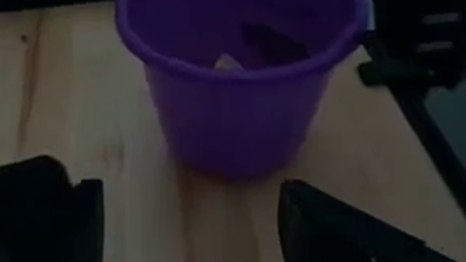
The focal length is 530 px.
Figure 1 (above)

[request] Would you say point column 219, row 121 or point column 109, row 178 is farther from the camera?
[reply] point column 109, row 178
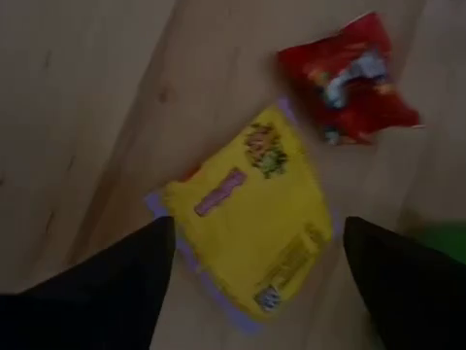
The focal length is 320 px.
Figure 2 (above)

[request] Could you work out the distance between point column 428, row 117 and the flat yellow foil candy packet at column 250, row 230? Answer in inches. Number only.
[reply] 6.5
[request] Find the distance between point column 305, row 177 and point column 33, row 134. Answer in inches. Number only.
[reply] 4.2
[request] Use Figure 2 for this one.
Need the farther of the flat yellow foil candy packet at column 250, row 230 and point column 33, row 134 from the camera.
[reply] flat yellow foil candy packet at column 250, row 230
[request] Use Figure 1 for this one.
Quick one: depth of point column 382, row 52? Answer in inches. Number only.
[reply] 20.6
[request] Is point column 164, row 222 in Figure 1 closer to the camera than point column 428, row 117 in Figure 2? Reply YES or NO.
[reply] NO
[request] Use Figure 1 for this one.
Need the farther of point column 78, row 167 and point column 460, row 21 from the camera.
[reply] point column 460, row 21
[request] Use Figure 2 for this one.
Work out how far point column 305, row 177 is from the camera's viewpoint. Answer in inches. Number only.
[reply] 5.7
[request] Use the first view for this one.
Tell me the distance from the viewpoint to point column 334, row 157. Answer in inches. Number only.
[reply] 17.1
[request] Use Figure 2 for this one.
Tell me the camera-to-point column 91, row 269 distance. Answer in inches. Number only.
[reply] 2.6
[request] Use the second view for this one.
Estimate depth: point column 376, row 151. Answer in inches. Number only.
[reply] 7.5
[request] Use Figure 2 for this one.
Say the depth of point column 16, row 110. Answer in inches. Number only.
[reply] 3.9
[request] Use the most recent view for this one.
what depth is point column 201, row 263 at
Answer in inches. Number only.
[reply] 5.0
